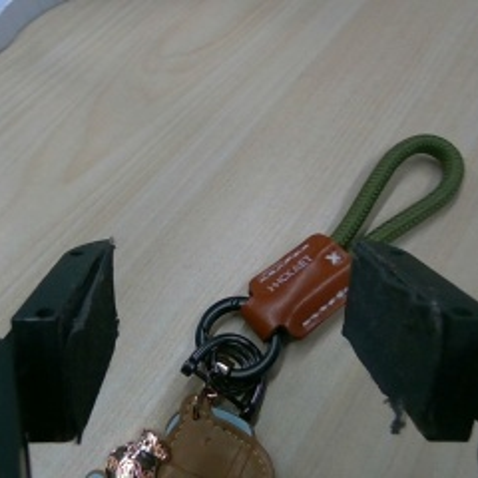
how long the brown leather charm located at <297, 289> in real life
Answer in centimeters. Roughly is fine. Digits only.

4

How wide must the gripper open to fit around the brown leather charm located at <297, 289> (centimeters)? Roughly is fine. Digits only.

2

